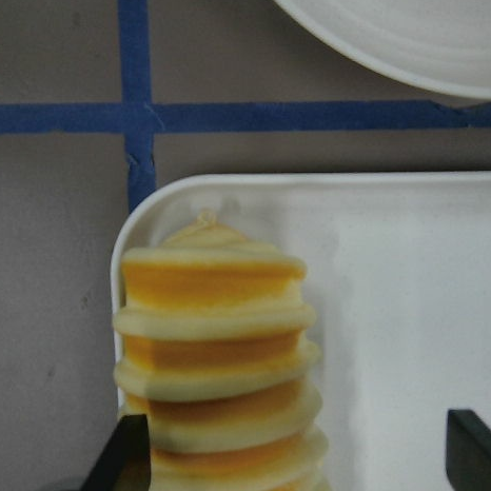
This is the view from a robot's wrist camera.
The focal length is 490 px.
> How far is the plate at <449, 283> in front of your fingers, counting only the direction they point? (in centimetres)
Roughly 2.5cm.
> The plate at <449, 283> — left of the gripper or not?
No.
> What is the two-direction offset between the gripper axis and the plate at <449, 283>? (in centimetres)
Right: 5.8cm, then up: 4.1cm.
